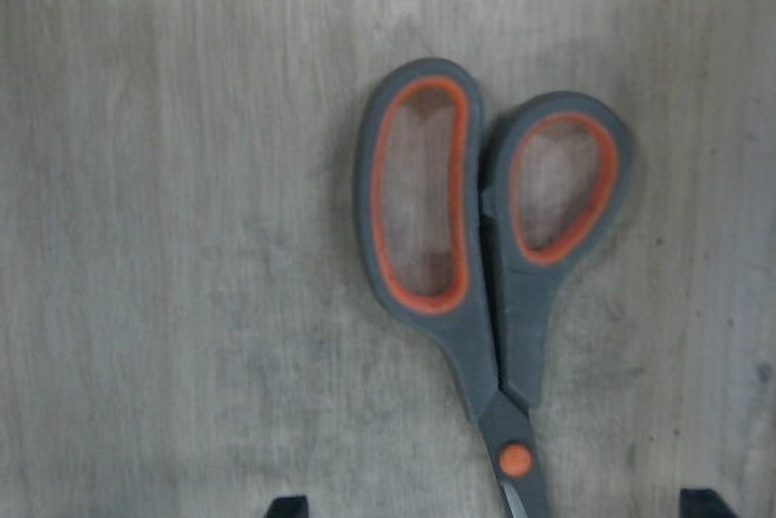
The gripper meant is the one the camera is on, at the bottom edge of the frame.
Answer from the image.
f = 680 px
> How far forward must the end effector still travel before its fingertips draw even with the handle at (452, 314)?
3.6cm
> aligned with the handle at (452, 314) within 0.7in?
no
